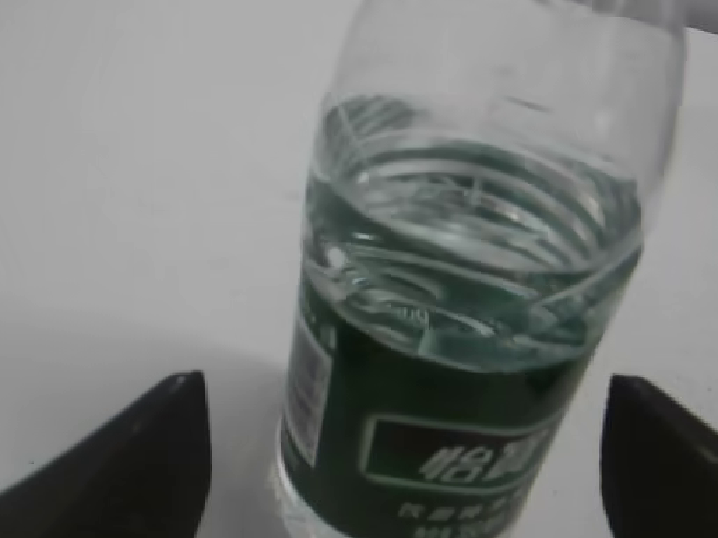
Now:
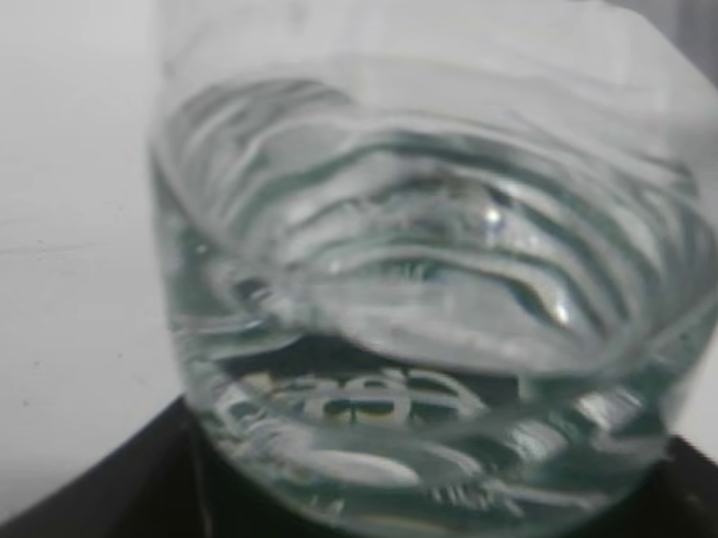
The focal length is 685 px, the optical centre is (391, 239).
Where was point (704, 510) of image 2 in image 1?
on the gripper
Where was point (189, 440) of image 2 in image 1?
on the gripper
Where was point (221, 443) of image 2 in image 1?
on the gripper
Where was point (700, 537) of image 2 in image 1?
on the gripper
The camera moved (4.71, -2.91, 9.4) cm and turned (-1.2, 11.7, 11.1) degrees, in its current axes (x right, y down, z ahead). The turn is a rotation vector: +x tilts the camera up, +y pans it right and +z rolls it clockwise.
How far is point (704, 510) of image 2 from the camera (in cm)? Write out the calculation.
Same point in image 1: it moves with the camera, so can't triangulate
Depth by eye ~ 7.8 cm
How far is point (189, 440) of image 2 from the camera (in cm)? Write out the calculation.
Same point in image 1: it moves with the camera, so can't triangulate
Depth by eye ~ 9.3 cm
